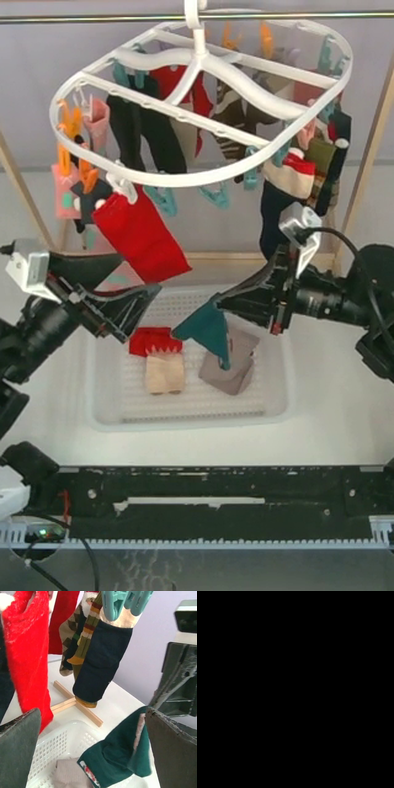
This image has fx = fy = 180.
[INFO] left or right the dark teal sock at <120, 755>: Right
